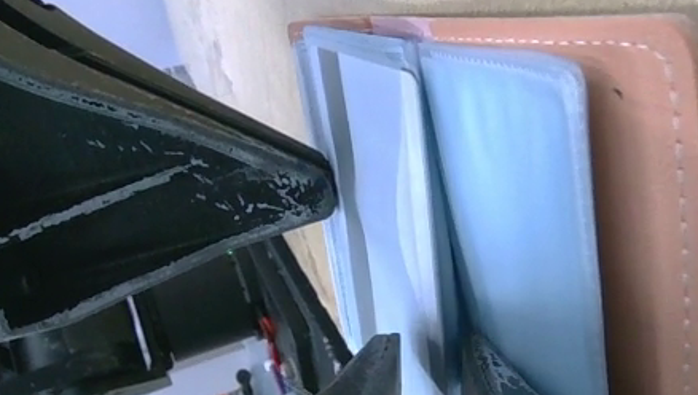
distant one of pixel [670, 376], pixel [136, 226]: pixel [136, 226]
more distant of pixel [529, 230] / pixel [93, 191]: pixel [93, 191]
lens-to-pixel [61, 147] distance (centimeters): 15.5
